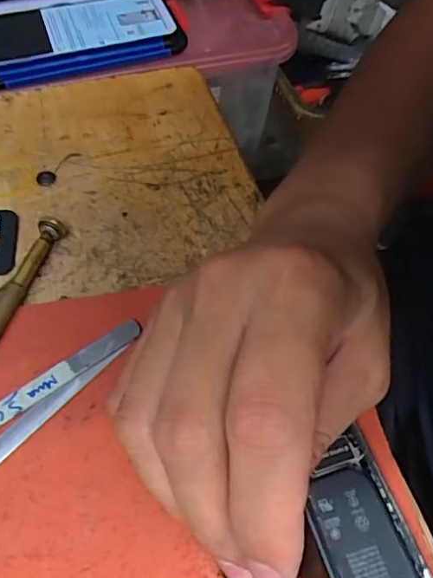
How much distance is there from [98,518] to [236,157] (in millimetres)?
208

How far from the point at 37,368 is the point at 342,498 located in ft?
0.45

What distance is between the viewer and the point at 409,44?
28.0 cm

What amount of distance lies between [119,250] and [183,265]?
0.04 m

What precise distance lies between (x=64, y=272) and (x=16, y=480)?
0.10 metres

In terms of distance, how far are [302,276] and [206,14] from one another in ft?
1.24

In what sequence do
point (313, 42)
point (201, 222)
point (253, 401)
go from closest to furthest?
point (253, 401), point (201, 222), point (313, 42)

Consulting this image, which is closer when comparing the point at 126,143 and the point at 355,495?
the point at 355,495

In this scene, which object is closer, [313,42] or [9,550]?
[9,550]

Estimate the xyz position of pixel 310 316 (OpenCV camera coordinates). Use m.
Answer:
(0.026, 0.007, 0.140)

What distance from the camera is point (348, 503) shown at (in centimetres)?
19.8

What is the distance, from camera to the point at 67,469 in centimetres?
20.1

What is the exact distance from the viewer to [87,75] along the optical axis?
1.200 ft

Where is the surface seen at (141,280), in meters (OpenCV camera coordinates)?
(-0.038, -0.005, 0.255)

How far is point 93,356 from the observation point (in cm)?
22.2

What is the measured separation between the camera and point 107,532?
191 millimetres

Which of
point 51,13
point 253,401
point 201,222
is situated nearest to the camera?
point 253,401

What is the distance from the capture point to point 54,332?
228mm

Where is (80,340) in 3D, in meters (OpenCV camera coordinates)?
(-0.062, 0.024, 0.226)

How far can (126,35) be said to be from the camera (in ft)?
1.24

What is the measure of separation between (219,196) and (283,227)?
0.09 metres

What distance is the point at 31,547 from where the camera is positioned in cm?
18.6
